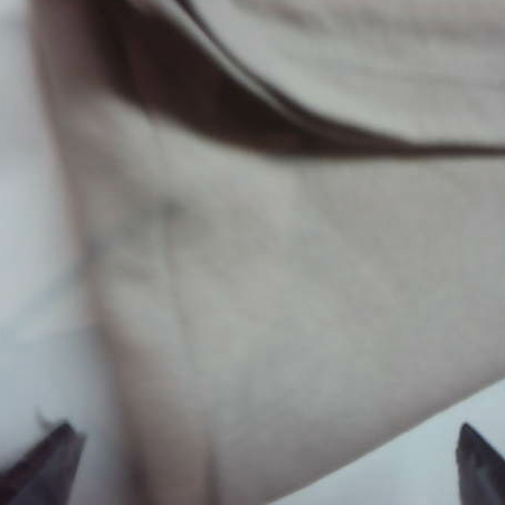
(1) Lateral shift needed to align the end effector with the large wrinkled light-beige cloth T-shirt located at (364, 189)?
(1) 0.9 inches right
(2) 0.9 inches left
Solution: (1) 0.9 inches right
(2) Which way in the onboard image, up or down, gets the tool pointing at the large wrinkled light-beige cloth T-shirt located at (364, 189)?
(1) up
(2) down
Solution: (1) up
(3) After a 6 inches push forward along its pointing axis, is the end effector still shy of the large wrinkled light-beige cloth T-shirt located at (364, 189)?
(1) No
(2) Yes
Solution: (1) No
